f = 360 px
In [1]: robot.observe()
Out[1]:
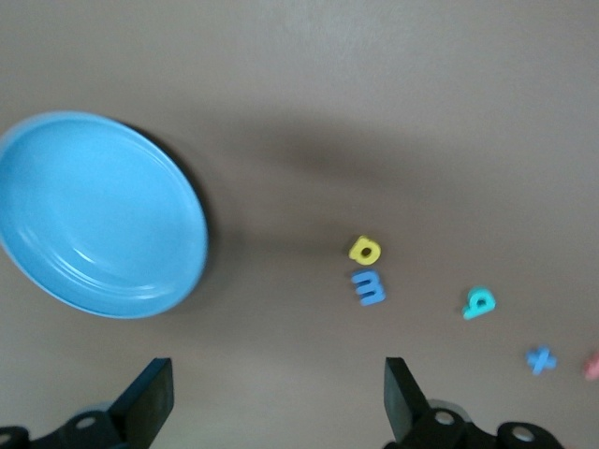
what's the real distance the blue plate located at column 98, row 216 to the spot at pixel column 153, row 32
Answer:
My estimate is 6.8 inches.
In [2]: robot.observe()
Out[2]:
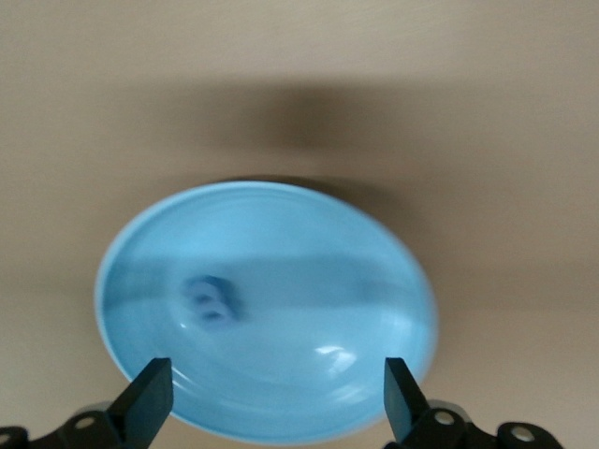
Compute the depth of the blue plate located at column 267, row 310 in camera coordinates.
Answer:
I'd say 9.1 inches.
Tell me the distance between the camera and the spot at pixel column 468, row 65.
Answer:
Its depth is about 6.7 inches.
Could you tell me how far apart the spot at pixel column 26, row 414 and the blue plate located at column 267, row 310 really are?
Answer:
Somewhere around 9.2 inches.
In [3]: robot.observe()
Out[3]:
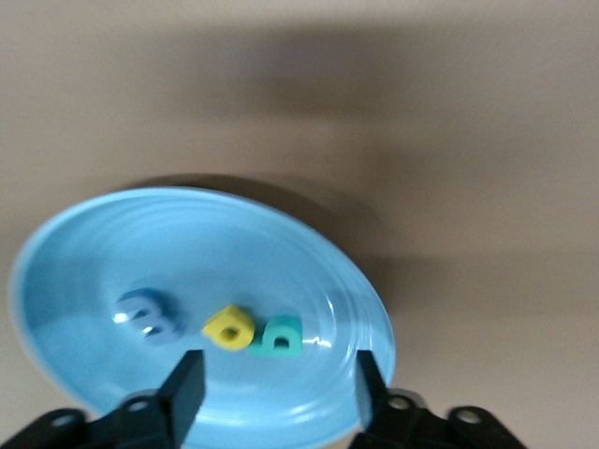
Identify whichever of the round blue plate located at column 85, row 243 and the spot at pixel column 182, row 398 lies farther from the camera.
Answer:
My answer is the round blue plate located at column 85, row 243.
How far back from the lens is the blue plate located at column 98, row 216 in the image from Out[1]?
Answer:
Looks like 13.5 inches.
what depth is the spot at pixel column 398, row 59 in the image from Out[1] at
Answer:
Close to 11.0 inches.
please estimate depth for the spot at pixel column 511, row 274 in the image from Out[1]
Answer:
That's 13.6 inches.
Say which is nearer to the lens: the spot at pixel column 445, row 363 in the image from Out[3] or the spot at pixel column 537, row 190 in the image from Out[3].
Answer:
The spot at pixel column 537, row 190 in the image from Out[3], by the look of it.
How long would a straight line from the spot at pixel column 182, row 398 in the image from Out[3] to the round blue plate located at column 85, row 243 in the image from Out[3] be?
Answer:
Around 3.8 inches.
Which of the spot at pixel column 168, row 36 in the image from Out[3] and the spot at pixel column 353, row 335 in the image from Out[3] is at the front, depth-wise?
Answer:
The nearer one is the spot at pixel column 168, row 36 in the image from Out[3].
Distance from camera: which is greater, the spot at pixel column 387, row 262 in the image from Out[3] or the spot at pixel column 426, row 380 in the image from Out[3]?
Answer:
The spot at pixel column 426, row 380 in the image from Out[3] is more distant.
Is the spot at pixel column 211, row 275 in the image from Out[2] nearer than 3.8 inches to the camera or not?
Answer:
nope
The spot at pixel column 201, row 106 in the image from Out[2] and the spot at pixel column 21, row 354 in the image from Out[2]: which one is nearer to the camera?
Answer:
The spot at pixel column 201, row 106 in the image from Out[2] is the nearer one.
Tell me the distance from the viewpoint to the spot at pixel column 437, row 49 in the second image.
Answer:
About 6.6 inches from the camera.
